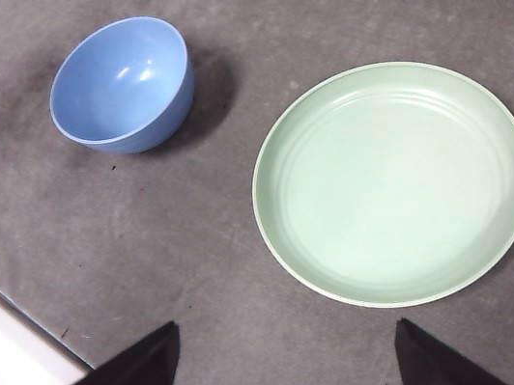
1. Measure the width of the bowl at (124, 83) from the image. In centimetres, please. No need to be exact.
About 13 centimetres
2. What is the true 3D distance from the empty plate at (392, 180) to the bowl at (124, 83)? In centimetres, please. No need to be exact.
About 29 centimetres
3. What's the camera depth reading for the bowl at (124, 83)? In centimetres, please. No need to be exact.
About 45 centimetres
